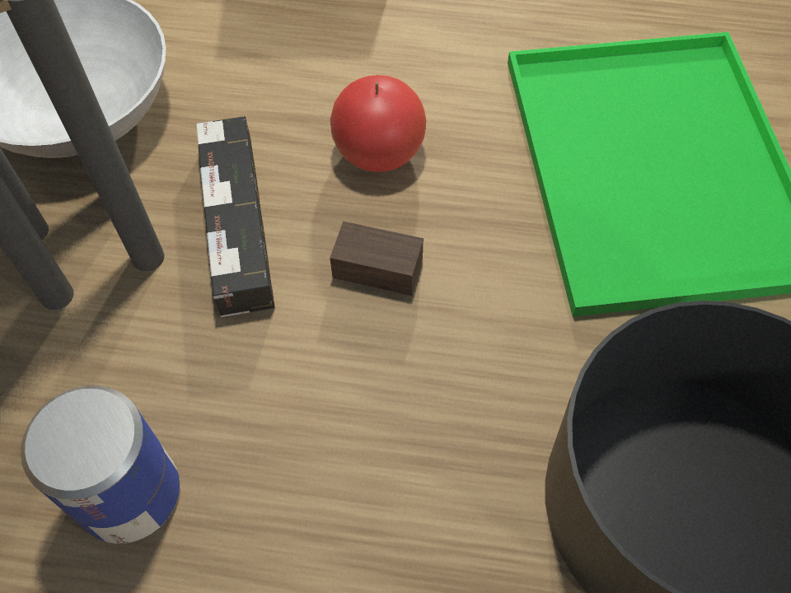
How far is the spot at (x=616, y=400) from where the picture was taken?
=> Somewhere near 25.4in.
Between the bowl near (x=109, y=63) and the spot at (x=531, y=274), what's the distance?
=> ~17.9in
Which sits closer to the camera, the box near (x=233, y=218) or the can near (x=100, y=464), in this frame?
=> Looks like the can.
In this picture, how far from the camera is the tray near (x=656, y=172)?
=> That's 29.8in.
